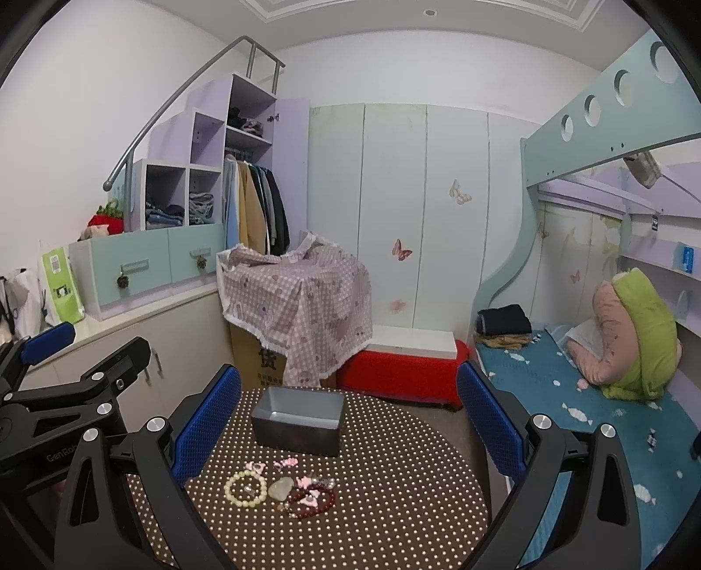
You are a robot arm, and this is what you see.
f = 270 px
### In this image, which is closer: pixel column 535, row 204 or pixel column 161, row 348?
Pixel column 161, row 348

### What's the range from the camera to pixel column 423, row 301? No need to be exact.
6 feet

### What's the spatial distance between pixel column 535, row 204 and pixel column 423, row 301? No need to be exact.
3 feet

